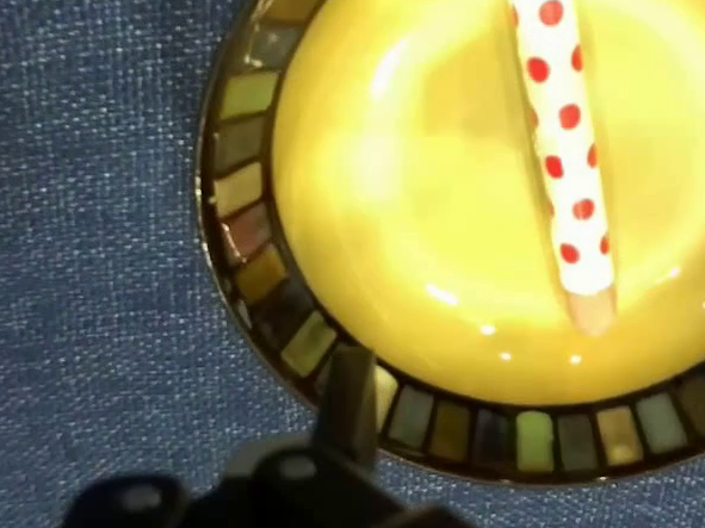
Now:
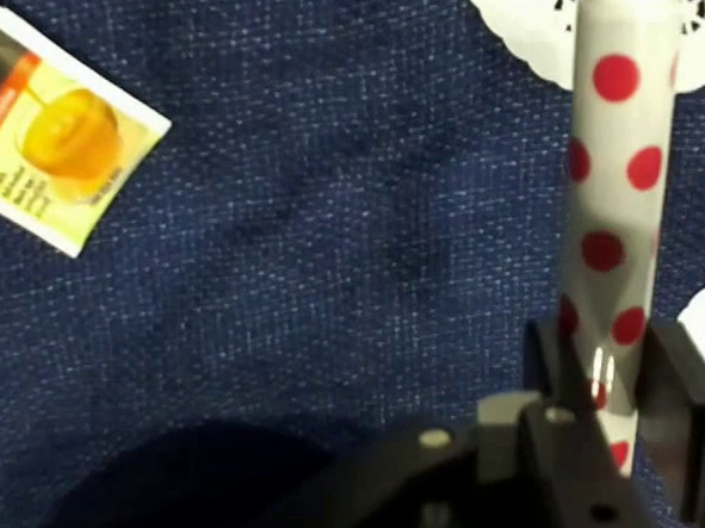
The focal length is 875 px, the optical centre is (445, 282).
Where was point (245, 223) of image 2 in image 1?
out of view
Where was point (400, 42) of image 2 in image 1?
out of view
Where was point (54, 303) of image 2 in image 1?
out of view
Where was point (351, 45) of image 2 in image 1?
out of view
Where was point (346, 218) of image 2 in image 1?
out of view
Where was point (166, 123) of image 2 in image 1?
out of view
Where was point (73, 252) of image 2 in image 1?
out of view
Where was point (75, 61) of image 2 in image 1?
out of view
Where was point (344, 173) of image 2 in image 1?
out of view
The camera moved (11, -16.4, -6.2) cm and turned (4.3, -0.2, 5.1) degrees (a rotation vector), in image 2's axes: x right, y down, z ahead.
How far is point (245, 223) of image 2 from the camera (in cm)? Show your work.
In image 1: out of view, so can't triangulate
Estimated depth ≈ 26.9 cm
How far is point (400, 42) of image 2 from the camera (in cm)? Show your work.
In image 1: out of view, so can't triangulate
Estimated depth ≈ 24.6 cm
